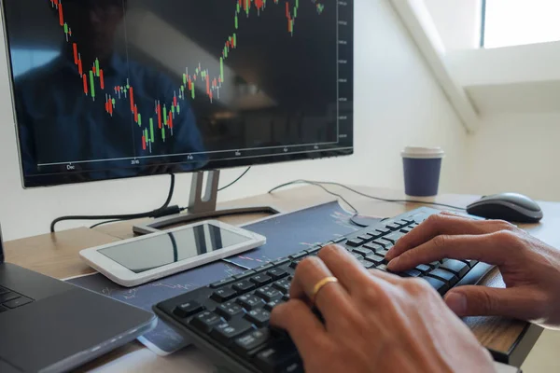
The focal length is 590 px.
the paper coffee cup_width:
8.4cm
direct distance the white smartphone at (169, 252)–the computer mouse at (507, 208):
47.8cm
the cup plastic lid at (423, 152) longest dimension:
7.2cm
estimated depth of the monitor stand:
87.2cm
